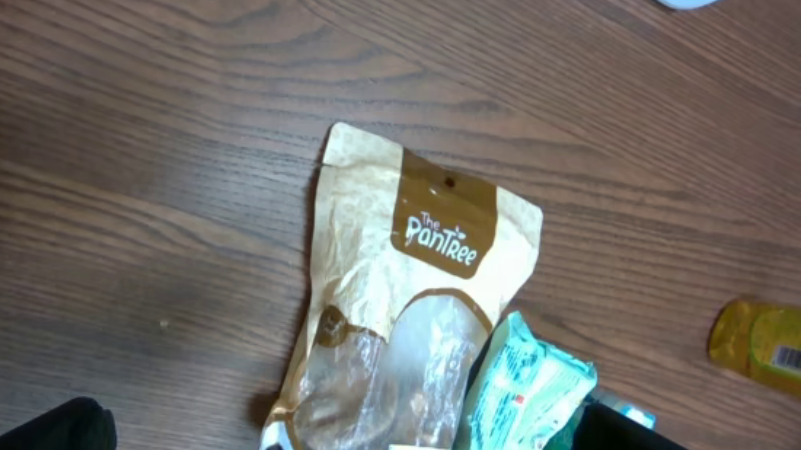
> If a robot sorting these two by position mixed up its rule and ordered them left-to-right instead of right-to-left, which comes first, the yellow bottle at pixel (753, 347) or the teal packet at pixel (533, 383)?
the teal packet
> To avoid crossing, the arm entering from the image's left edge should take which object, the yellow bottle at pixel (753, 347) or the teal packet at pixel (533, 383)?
the teal packet
